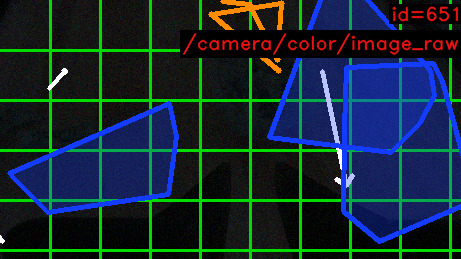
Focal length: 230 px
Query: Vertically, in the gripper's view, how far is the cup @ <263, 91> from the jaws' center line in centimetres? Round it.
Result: Up by 2 centimetres.
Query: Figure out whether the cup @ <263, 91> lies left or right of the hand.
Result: Right.
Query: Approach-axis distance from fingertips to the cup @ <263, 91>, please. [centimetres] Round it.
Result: Roughly 10 centimetres.
